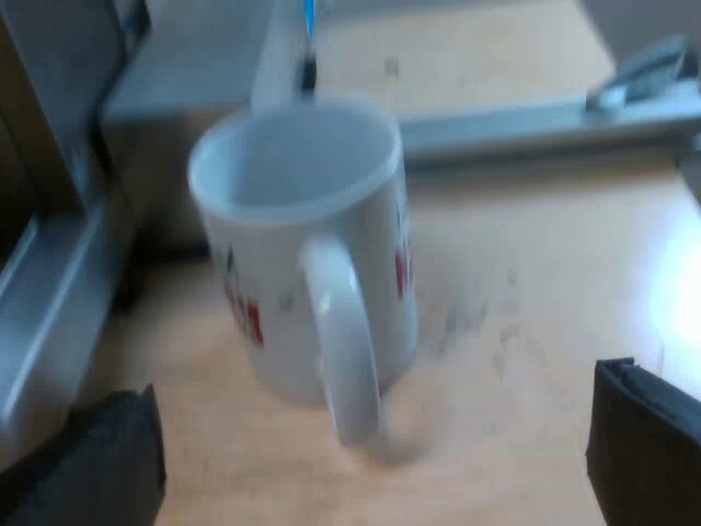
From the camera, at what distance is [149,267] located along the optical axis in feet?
1.224

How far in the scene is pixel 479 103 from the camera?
47.0cm

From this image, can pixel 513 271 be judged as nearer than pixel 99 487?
No

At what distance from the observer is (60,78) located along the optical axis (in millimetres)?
308

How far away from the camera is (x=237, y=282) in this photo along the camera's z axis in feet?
0.813

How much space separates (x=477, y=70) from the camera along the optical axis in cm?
51.0

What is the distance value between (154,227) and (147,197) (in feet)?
0.062

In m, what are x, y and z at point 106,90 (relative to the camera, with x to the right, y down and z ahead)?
(-0.133, -0.097, 0.354)

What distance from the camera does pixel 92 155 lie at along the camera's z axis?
33.1 centimetres

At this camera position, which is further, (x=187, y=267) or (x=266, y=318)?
(x=187, y=267)

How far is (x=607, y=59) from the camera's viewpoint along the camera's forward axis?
0.498 metres

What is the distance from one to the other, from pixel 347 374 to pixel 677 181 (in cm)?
25.4

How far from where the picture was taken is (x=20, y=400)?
0.811 ft

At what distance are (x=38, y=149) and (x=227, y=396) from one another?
5.46 inches

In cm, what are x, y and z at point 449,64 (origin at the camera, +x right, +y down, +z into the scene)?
(7.0, -16.5, 52.5)

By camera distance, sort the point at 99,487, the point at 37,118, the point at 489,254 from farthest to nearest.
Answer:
the point at 489,254 > the point at 37,118 > the point at 99,487

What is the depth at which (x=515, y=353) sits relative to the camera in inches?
11.56

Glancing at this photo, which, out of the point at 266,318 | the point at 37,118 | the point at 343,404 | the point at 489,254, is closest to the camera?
the point at 343,404

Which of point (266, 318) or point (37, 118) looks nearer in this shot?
point (266, 318)

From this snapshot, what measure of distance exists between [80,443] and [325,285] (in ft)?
0.442

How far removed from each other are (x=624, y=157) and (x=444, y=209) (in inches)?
4.22

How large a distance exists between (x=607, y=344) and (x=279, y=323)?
0.143 meters

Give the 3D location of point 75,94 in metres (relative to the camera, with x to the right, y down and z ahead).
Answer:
(-0.135, -0.085, 0.320)
